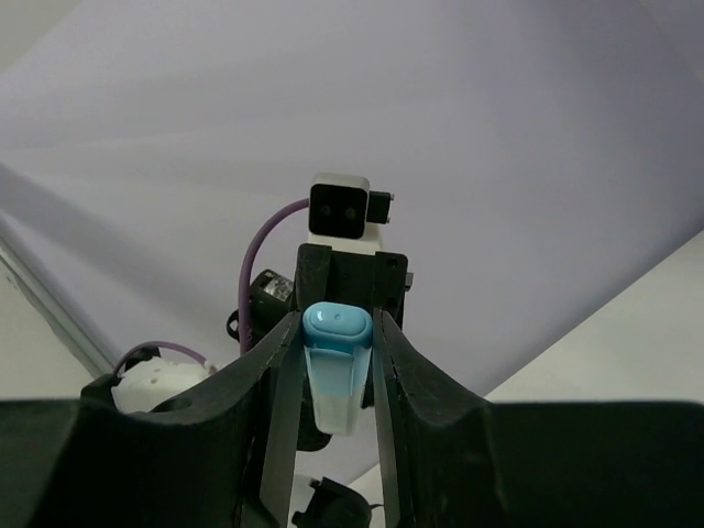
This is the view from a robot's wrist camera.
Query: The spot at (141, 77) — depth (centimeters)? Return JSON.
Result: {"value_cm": 65.3}
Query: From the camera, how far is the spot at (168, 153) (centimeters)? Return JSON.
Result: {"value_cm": 66.9}
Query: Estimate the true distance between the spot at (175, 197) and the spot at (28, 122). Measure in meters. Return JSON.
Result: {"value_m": 0.255}
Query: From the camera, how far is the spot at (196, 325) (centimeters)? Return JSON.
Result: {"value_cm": 70.6}
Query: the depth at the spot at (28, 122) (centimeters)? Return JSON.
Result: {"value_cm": 66.8}
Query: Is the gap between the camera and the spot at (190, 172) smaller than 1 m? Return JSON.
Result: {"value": true}
